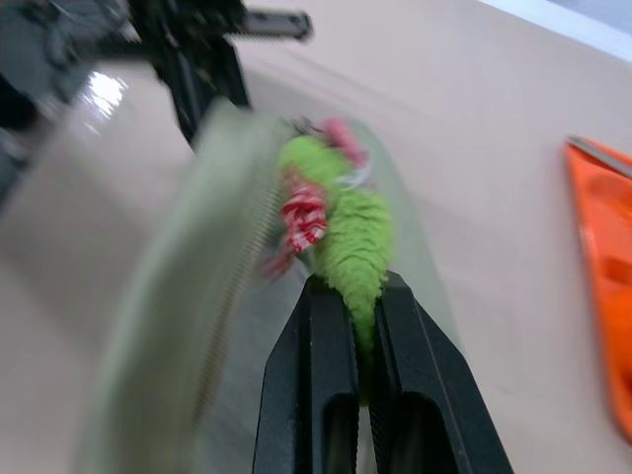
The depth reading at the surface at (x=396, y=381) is 6.3 centimetres.
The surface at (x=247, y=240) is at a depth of 9.5 centimetres.
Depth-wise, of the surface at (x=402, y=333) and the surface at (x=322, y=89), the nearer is the surface at (x=402, y=333).
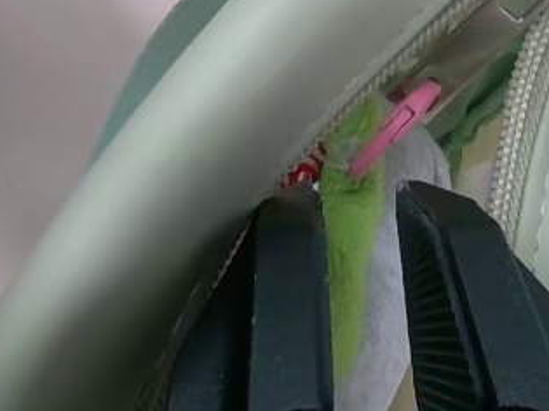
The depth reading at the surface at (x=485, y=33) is 9.4 centimetres.
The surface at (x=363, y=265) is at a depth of 11.3 centimetres.
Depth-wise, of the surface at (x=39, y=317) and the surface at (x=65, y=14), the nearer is the surface at (x=39, y=317).
